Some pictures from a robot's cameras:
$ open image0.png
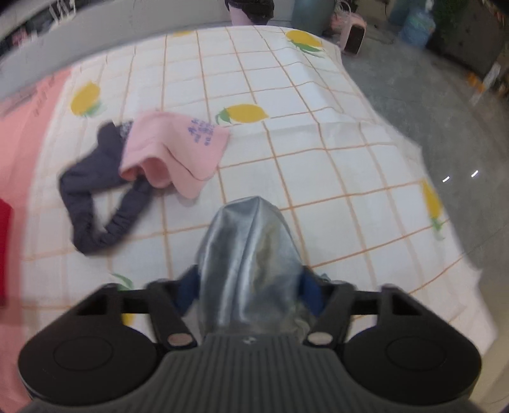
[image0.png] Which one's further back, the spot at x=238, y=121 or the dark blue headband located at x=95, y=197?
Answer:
The spot at x=238, y=121
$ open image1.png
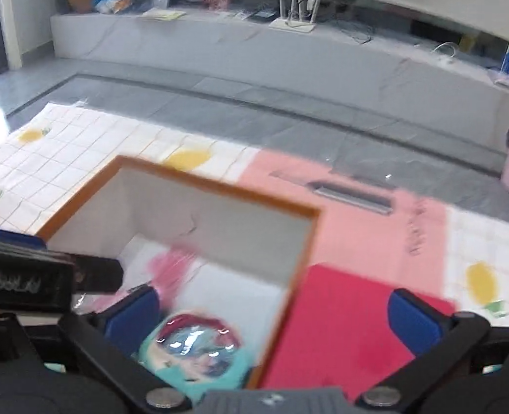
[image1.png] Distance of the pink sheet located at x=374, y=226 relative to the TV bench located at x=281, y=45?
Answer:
Approximately 132.5 cm
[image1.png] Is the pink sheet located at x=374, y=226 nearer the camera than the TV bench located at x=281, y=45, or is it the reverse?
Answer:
The pink sheet
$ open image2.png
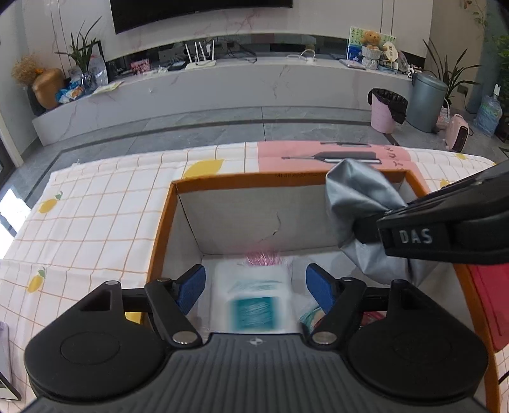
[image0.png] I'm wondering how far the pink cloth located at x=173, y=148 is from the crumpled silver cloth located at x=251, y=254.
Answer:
Approximately 10.5 cm
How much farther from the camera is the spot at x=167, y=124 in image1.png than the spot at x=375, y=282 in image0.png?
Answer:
125.2 cm
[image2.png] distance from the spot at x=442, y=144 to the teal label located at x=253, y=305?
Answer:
Approximately 166.4 cm
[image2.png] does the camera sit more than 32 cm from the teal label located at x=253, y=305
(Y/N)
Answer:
N
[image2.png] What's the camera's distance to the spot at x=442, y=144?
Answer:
Approximately 117.5 cm
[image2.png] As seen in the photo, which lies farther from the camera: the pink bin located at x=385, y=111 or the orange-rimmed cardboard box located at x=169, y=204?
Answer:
The pink bin
